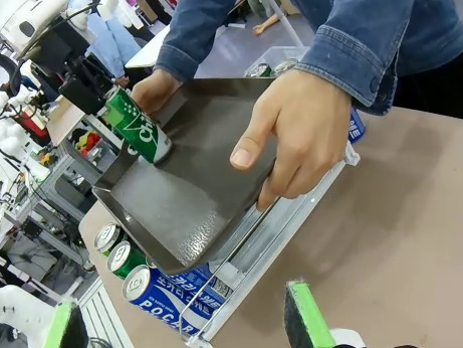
Would the green can @ (142,133) go between two walls 3 cm apart? True or false? Answer: false
Distance between the green can @ (142,133) and the tray @ (180,205) please
Use cm. Round it. Tell me briefly. Answer: I'd say 14 cm.
